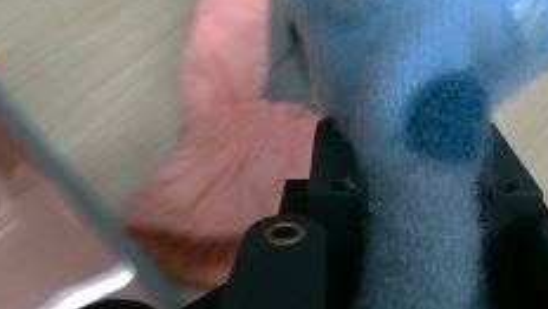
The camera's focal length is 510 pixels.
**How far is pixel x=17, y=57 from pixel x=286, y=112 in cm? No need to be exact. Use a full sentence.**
Measured point to point, pixel x=17, y=57 and pixel x=286, y=112 are 16 centimeters apart.

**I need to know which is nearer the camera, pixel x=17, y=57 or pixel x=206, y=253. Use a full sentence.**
Depth-wise, of pixel x=17, y=57 and pixel x=206, y=253, the nearer is pixel x=206, y=253.

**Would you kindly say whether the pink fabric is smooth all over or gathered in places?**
The pink fabric is gathered into puckers across part of it.

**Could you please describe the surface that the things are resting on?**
They are resting on a pale surface that looks like light wood.

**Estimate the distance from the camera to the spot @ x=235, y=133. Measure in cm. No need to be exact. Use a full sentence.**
Along the camera's viewing axis, the spot @ x=235, y=133 is 21 centimeters out.

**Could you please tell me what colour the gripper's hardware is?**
Mostly black.

